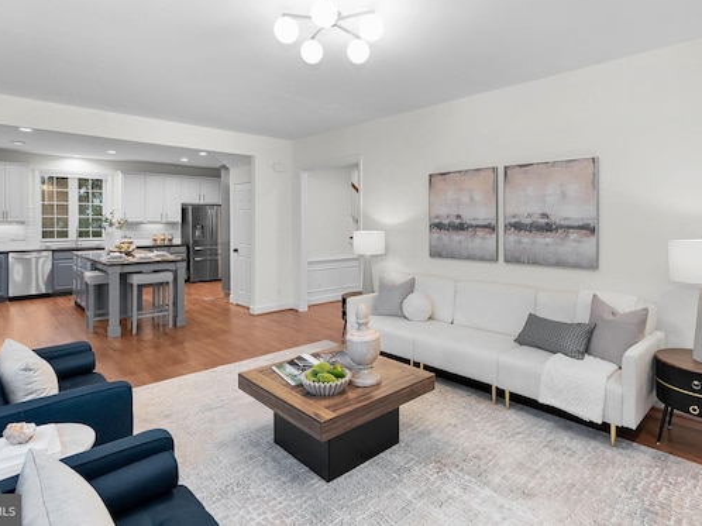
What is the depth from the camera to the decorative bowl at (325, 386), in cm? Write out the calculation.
Edge pixels: (301, 382), (349, 383)
Physical size across the line of sight ~ 27.2 cm
Size in pixels = sqrt((349 - 301)**2 + (383 - 382)**2) = 48 px
Focal length ~ 420 px
Depth = focal length * physical size / size in pixels = 420 * 27.2 / 48 = 238.0 cm
